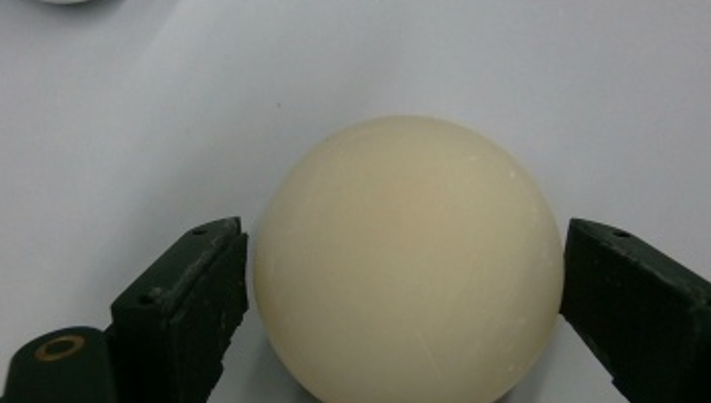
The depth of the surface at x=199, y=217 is 12.9 centimeters.
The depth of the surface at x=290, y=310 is 7.7 centimeters.
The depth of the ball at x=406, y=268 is 7.2 centimeters.
